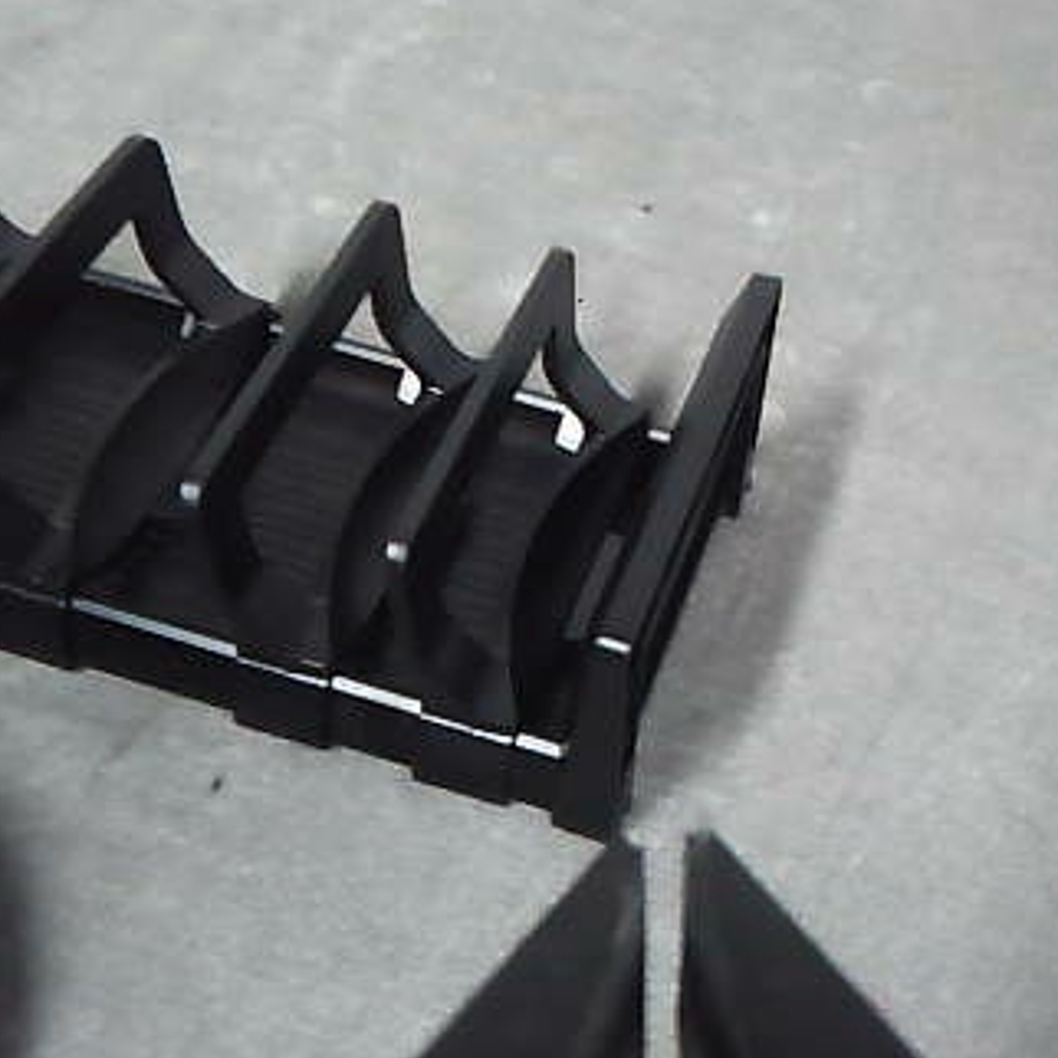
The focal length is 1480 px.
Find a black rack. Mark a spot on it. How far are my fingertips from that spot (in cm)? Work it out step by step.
Where the fingertips would meet: at (669, 886), depth: about 12.3 cm
Black rack: at (402, 553), depth: about 30.0 cm
Ahead = object depth - fingertip depth = 30.0 - 12.3 = 17.7 cm
Right of the fingertips: about -5.3 cm
Down from the fingertips: about -2.5 cm
Total distance = sqrt(ahead^2 + right^2 + down^2) = sqrt(17.7^2 + (-5.3)^2 + (-2.5)^2) = 18.6 cm
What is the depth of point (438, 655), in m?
0.33
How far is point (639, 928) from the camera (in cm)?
10.8
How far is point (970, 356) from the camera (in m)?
0.45
